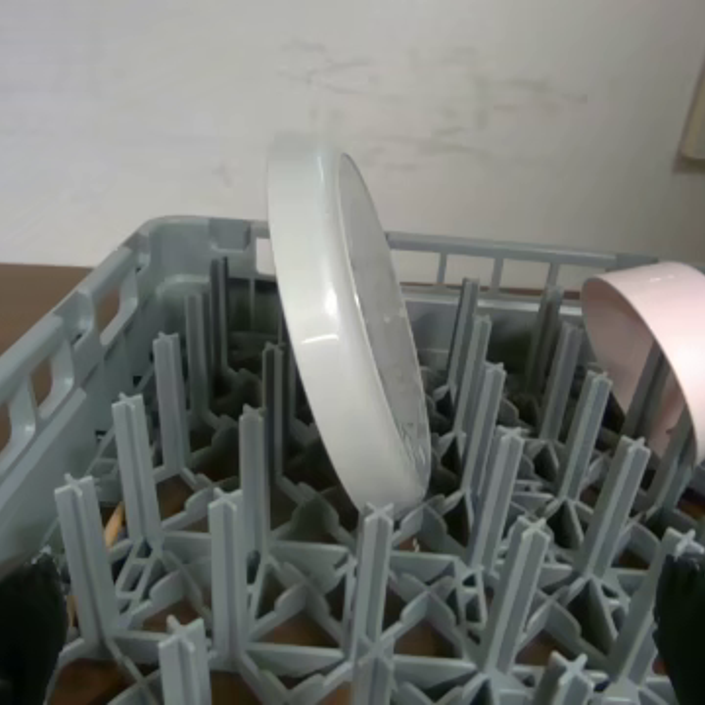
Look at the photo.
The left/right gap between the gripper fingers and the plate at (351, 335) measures 0.005 m left.
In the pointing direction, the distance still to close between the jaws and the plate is 0.132 m.
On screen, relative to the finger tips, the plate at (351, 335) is higher.
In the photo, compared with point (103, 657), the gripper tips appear higher.
